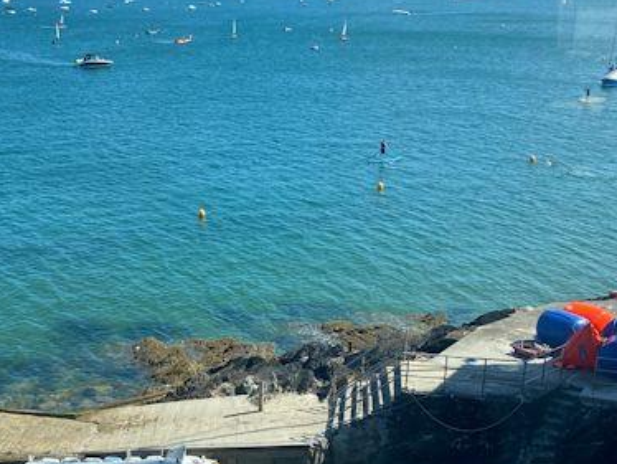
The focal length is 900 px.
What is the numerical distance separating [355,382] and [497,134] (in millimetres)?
48457

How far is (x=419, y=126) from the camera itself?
74.9 m

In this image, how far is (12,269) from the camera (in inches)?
1529

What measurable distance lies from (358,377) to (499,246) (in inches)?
811

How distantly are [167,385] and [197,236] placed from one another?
16097mm

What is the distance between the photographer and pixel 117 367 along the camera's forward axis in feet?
102

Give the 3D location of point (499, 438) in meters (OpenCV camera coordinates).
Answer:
(4.89, 5.37, 23.94)

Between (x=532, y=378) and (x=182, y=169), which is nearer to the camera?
(x=532, y=378)

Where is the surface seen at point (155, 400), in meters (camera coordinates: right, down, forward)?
(-4.80, 5.32, 27.89)

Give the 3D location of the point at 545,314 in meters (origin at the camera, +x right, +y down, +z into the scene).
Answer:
(6.52, 2.36, 26.34)

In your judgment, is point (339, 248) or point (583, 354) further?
point (339, 248)

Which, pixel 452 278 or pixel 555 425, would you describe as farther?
pixel 452 278

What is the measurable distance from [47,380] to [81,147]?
119ft

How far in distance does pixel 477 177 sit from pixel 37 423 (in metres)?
38.6

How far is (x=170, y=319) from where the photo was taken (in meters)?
35.2

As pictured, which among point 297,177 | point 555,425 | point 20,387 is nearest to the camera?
point 555,425

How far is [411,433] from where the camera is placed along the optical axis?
952 inches

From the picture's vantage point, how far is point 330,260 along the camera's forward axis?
139 feet

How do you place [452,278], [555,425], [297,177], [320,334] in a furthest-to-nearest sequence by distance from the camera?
[297,177] > [452,278] > [320,334] > [555,425]

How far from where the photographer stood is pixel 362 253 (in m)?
43.5

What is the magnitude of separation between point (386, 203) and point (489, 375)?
89.7 feet

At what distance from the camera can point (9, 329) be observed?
33.3 meters

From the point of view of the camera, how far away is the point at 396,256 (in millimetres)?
43413
